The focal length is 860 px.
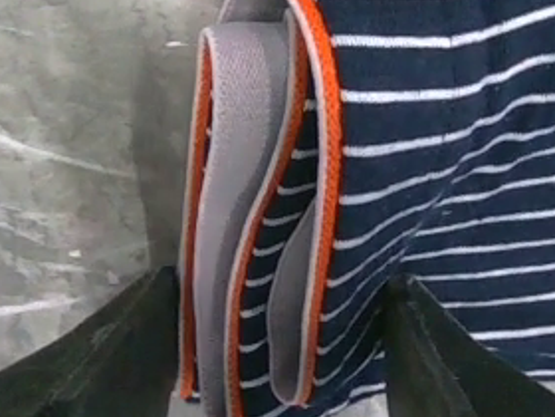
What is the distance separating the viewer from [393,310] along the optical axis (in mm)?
125

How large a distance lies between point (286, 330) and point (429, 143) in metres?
0.036

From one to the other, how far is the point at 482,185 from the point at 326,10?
4.9 centimetres

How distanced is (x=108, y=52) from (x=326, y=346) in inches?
2.17

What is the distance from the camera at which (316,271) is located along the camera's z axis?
0.377 feet

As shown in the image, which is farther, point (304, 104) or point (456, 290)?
point (456, 290)

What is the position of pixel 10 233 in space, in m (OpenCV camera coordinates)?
(-0.044, 0.004, 0.143)

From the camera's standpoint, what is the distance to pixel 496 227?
15.1 centimetres

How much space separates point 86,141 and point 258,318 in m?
0.039

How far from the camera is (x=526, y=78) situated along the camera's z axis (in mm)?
125

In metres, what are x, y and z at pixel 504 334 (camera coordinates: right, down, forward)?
(0.043, 0.024, 0.162)

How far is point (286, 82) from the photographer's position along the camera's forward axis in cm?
11.5

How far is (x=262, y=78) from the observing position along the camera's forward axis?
0.116m

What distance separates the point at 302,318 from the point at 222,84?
0.115 feet

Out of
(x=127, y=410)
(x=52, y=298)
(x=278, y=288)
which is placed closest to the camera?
(x=127, y=410)

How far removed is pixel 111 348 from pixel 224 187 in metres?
0.030

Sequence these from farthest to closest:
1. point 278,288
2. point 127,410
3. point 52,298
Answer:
point 52,298 > point 278,288 > point 127,410

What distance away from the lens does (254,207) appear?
0.394 ft

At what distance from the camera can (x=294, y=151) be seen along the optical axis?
115 mm

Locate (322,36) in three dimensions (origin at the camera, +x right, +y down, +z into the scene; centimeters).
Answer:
(0.6, -2.1, 10.6)

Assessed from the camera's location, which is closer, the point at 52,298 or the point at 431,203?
the point at 431,203

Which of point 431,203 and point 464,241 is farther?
point 464,241

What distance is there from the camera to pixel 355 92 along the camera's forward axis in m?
0.107
